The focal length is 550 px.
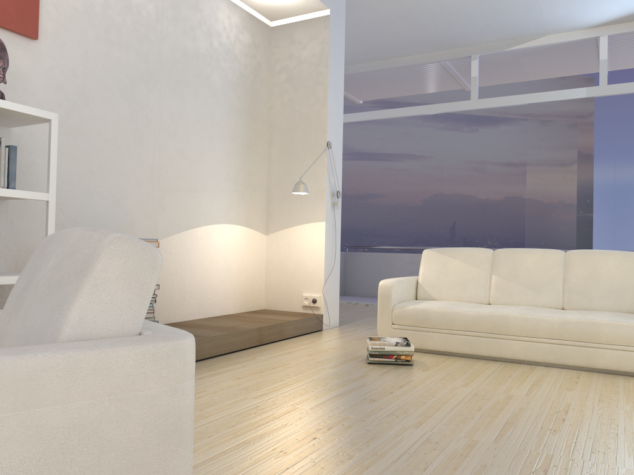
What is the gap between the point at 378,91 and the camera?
9309mm

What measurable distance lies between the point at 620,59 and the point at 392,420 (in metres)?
7.00

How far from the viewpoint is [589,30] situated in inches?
264

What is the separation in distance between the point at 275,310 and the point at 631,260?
129 inches

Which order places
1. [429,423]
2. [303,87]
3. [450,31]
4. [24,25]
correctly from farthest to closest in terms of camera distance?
[450,31] → [303,87] → [24,25] → [429,423]

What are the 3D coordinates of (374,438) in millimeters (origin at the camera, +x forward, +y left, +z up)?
(2371, -250, -868)

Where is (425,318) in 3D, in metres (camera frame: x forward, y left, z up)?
(4.36, -0.86, -0.65)

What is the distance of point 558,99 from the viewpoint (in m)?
6.86

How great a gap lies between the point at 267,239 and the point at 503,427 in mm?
3650

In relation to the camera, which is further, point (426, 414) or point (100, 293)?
point (426, 414)

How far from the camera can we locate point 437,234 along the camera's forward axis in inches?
492

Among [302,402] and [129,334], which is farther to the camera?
[302,402]

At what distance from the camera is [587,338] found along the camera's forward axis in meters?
3.80

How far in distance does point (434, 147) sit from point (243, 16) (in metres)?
7.86

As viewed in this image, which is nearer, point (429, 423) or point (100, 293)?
point (100, 293)

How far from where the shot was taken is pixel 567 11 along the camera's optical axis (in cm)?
625

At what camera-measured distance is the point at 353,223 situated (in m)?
12.1

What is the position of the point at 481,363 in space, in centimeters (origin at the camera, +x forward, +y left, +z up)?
(403, -121, -92)

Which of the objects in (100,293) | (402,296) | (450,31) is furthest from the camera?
(450,31)

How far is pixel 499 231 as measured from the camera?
503 inches

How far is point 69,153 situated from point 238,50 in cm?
227

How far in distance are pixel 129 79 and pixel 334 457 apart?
328 centimetres

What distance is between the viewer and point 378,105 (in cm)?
1272
